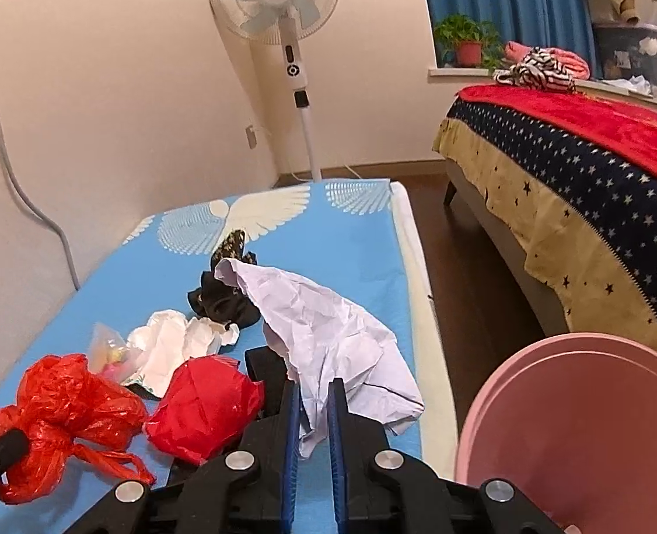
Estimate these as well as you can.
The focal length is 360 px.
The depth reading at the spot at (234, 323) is 0.304 m.
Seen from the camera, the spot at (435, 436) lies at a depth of 0.189 m.
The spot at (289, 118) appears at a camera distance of 1.490 m.
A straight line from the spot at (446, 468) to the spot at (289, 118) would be 1.543 m long.
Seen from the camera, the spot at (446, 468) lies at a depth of 0.175 m.
